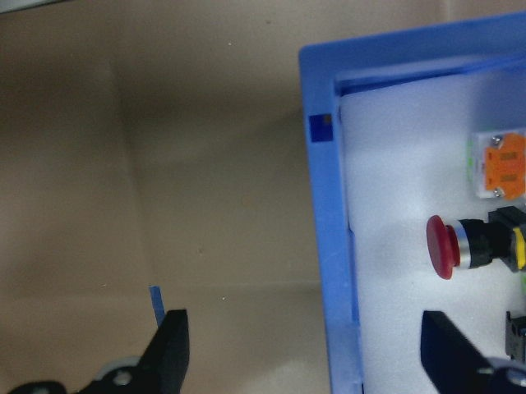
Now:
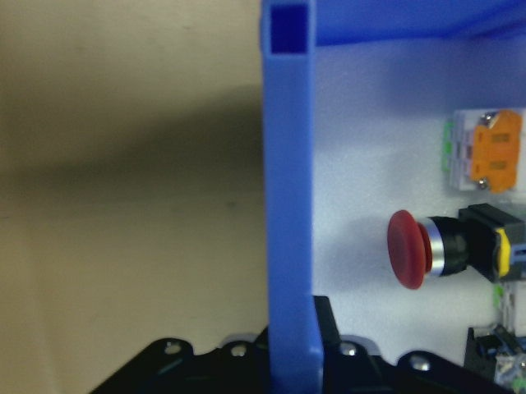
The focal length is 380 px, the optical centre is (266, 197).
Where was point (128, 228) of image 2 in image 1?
out of view
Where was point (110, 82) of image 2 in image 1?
out of view
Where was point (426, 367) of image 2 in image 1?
on the gripper
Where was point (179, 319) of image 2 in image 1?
out of view
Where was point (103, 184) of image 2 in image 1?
out of view
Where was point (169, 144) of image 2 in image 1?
out of view
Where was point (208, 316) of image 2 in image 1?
out of view
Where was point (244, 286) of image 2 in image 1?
out of view
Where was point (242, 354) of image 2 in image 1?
on the gripper
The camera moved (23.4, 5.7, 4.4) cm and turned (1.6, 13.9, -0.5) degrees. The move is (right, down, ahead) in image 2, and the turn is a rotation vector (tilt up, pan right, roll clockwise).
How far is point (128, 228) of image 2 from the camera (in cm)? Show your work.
Same point in image 1: out of view, so can't triangulate
Estimated depth ≈ 25.9 cm
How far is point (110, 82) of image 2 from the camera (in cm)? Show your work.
Same point in image 1: out of view, so can't triangulate
Estimated depth ≈ 24.0 cm
